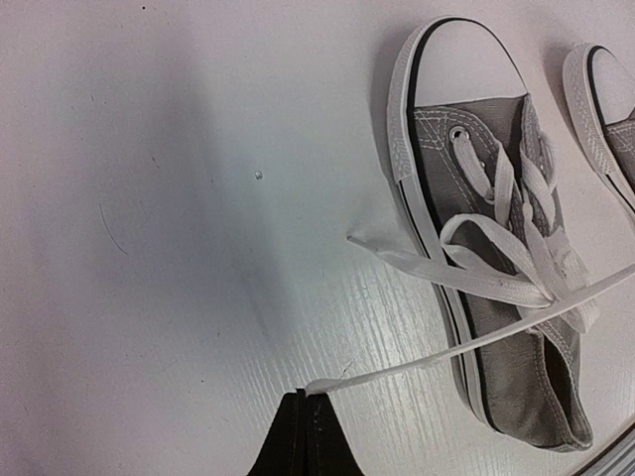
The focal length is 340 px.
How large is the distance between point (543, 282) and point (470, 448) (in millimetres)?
147

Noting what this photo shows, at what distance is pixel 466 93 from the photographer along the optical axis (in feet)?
0.464

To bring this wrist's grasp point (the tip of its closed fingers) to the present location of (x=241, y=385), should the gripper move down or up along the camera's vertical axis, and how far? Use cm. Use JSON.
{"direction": "down", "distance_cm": 3.6}

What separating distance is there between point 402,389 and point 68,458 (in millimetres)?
251

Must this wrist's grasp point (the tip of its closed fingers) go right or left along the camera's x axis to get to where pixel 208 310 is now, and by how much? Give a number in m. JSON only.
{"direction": "left", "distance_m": 0.055}

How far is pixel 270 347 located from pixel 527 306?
132 millimetres

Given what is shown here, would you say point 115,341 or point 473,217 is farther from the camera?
point 115,341

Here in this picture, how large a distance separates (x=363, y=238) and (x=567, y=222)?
0.495 feet

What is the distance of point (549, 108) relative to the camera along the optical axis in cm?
18.9

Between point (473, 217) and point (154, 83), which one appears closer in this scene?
point (473, 217)

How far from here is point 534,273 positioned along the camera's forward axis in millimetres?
119

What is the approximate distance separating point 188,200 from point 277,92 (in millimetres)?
79

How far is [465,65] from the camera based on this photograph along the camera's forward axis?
0.467 ft

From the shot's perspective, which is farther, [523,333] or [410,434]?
[410,434]

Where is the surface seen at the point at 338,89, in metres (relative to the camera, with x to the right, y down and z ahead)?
(0.017, -0.081, 0.181)

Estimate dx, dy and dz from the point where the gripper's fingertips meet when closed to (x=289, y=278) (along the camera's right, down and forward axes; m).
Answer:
(-0.011, -0.027, 0.086)

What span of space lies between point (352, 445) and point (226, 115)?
8.33 inches

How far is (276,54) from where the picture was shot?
180 millimetres

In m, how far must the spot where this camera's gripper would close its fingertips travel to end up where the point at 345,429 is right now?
0.113

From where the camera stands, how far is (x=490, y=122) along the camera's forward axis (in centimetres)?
13.9

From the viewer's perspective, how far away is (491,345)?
0.149 metres

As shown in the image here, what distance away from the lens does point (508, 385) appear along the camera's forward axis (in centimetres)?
14.6

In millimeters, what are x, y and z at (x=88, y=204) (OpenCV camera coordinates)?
(-133, -16, 174)

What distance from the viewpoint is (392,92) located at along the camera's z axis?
0.162 meters

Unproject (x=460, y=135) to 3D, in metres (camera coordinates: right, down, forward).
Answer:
(0.070, -0.045, 0.142)
